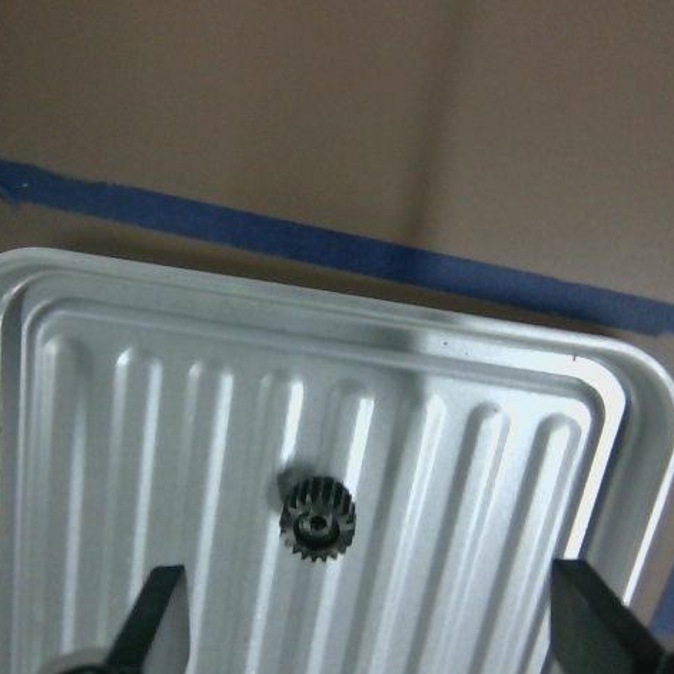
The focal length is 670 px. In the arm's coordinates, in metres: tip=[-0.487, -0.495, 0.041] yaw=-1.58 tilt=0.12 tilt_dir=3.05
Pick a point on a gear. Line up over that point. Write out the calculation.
Gear: pixel (318, 514)
Spot straight below the gripper: (358, 517)
Gap right in the picture ≈ -0.011 m
Gap up in the picture ≈ 0.002 m
Picture right, in the arm's axes = (cos(yaw), sin(yaw)) = (cos(-1.58), sin(-1.58)) = (-0.009, -1.000)
Picture up, in the arm's axes = (-sin(yaw), cos(yaw)) = (1.000, -0.009)
Move = gap right × picture right + gap up × picture up = -0.011 × (-0.009, -1.000) + 0.002 × (1.000, -0.009) = (0.002, 0.011) m
Goal = tip + move = (-0.487, -0.495) + (0.002, 0.011) = (-0.485, -0.484) m
Length of the move = √(0.002² + 0.011²) = 0.011 m
Lined up before the move (within 0.02 m)? 0.011 < 0.02, so yes
